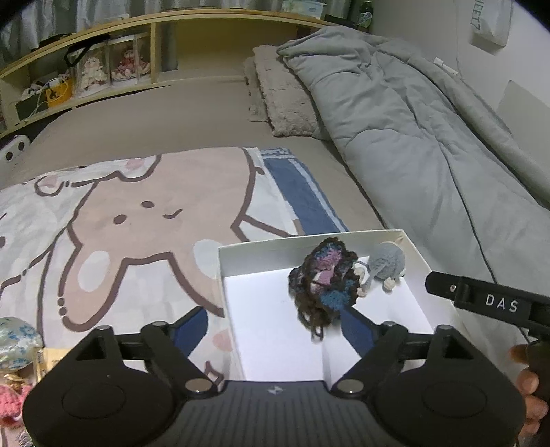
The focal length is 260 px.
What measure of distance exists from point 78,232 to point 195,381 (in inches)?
14.77

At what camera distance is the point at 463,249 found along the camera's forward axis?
1.029 feet

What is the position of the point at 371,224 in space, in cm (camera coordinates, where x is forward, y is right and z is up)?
(43.4, 17.2, 4.8)

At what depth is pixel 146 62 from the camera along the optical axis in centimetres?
67.0

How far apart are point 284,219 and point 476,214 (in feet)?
1.02

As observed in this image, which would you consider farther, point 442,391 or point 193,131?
point 193,131

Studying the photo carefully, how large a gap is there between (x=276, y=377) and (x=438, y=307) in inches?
9.08

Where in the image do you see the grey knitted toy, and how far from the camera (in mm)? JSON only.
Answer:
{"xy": [388, 263], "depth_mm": 308}

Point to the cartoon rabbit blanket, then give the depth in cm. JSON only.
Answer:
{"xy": [138, 220], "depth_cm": 34.1}

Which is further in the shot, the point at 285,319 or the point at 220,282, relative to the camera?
the point at 285,319

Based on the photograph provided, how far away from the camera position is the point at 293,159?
0.49 m

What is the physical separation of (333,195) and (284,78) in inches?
15.52

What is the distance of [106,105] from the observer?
2.023ft

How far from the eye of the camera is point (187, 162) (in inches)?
16.83

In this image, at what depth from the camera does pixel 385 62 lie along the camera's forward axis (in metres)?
0.54

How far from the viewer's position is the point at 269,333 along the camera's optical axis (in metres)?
0.26

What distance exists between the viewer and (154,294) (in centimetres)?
27.8

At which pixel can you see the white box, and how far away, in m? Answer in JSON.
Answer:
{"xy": [241, 249], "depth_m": 0.274}

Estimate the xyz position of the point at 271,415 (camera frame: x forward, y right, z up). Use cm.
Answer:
(5.1, -0.1, -3.8)
